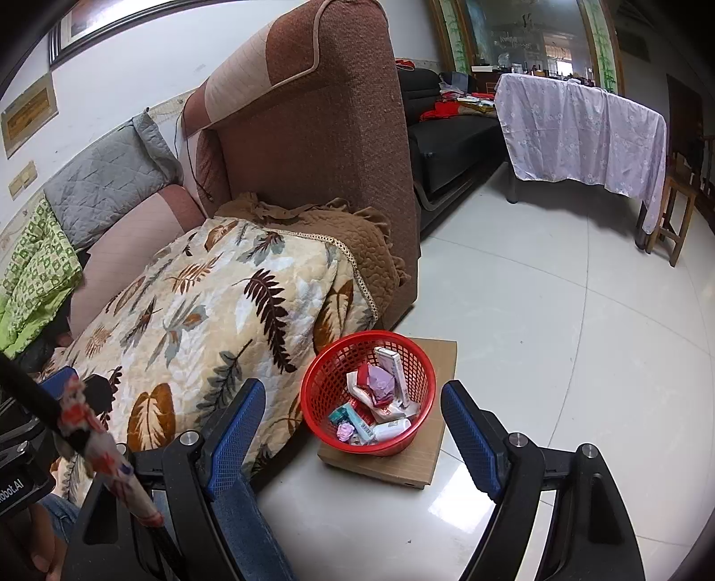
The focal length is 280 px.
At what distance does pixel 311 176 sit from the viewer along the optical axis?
0.600 metres

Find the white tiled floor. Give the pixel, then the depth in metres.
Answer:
[536,335], 0.719 metres

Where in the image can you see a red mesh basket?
(326, 380)

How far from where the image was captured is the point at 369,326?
1.879 feet

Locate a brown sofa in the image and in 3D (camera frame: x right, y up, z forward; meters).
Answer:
(313, 148), at (-0.089, 0.368, 0.544)

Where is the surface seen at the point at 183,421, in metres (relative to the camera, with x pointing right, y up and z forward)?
(-0.257, -0.170, 0.334)

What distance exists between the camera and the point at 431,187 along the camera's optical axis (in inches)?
38.27

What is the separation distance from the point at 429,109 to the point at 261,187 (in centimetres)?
169.2

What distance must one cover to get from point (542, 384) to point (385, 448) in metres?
0.556

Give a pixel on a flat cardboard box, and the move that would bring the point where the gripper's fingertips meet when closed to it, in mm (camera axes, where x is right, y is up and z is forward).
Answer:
[431,461], offset (151, -253, 323)

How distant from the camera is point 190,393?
1.141 feet

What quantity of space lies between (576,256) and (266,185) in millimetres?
1281

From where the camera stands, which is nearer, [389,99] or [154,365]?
[154,365]

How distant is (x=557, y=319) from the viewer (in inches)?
28.87

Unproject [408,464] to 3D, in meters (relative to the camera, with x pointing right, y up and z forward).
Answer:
(0.107, -0.296, 0.458)

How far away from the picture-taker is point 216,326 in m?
0.414

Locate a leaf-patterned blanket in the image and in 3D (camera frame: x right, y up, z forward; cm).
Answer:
(215, 304), at (-24.6, 0.9, 44.9)

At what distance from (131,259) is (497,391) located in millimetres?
1251

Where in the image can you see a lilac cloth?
(581, 130)

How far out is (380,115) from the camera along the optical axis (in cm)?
46.2

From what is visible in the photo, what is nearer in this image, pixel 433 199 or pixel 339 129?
pixel 339 129

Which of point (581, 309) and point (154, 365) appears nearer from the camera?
point (154, 365)

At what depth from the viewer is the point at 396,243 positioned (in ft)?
2.165
